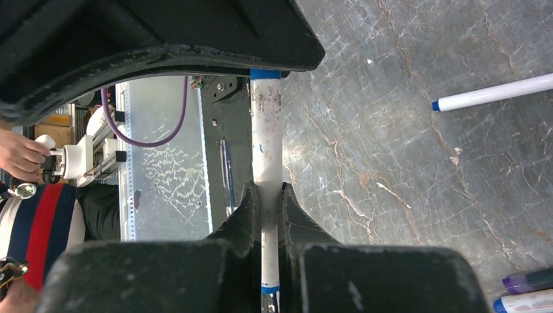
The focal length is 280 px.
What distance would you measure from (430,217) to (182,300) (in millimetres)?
223

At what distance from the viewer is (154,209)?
1.909 feet

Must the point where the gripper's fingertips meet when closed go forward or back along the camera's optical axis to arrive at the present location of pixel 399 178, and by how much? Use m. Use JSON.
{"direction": "forward", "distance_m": 0.081}

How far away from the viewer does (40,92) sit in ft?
0.227

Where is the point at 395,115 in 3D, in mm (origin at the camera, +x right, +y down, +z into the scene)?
(100, -35, 234)

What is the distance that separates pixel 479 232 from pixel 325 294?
0.668 feet

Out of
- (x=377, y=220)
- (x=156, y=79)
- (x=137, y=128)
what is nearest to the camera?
(x=377, y=220)

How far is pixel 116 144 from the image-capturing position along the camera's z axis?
756mm

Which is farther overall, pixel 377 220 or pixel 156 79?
pixel 156 79

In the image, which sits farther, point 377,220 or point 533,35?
point 377,220

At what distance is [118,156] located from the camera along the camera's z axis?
0.719 metres

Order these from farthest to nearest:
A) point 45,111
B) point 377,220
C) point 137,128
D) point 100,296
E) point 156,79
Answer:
point 137,128
point 156,79
point 377,220
point 45,111
point 100,296

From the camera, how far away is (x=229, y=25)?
104 mm

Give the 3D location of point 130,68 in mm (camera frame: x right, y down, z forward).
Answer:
(-43, -27, 84)

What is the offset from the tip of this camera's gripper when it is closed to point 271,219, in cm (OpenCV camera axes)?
(0.0, 1.4, -1.1)

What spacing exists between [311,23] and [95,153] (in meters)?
0.856

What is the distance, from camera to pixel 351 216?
0.262 meters

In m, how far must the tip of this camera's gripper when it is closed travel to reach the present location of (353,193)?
0.135

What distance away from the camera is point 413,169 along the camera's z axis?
0.223 m

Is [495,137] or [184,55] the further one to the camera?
[495,137]

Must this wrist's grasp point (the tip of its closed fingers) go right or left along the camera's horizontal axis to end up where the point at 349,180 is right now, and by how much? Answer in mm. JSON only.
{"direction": "right", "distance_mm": 71}

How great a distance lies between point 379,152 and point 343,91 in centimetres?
7.0

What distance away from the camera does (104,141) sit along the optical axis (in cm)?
83.7

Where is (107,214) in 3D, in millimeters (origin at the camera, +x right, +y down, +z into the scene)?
(-505, 171, 843)

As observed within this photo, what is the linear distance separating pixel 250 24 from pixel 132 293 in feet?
0.337

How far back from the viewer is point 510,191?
0.590ft

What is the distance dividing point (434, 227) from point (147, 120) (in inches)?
23.42
